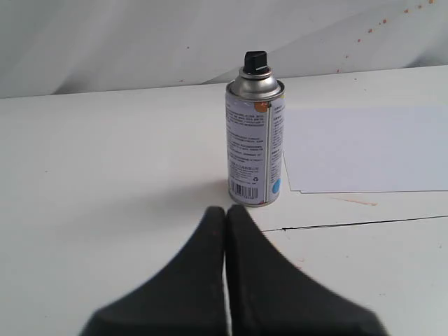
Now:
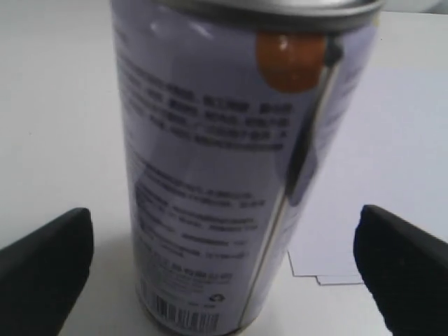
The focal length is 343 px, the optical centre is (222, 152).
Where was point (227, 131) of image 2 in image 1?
[250, 122]
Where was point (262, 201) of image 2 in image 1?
[262, 140]
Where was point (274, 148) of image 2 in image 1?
[261, 125]
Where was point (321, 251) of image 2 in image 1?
[304, 183]
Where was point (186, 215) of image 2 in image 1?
[244, 146]
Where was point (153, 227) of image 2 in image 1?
[235, 154]
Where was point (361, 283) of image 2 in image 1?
[320, 192]
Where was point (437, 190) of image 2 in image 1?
[369, 160]
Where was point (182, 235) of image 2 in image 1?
[243, 154]
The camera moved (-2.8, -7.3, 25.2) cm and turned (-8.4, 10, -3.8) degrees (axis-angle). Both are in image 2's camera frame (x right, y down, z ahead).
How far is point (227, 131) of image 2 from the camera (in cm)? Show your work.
In image 1: (250, 122)
Lens distortion: small
With the camera's turn undone = (250, 122) rotated by (8.4, -10, 3.8) degrees = (194, 70)
Shift in y = 70 - 131 = -61 px
Pixels from centre = 70 - 152 = -82 px
Depth = (focal length · move down - pixels from centre · move ahead) / shift = (343 · (-7.3) - (-82) · 25.2) / (-61) = (-2503.9 - (-2066.4)) / (-61) = -437.5 / (-61) = 7.2 cm
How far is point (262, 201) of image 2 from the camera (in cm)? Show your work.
In image 1: (262, 140)
Lens distortion: small
With the camera's turn undone = (262, 140) rotated by (8.4, -10, 3.8) degrees = (204, 90)
Shift in y = 90 - 201 = -111 px
Pixels from centre = 90 - 152 = -62 px
Depth = (focal length · move down - pixels from centre · move ahead) / shift = (343 · (-7.3) - (-62) · 25.2) / (-111) = (-2503.9 - (-1562.4)) / (-111) = -941.5 / (-111) = 8.5 cm
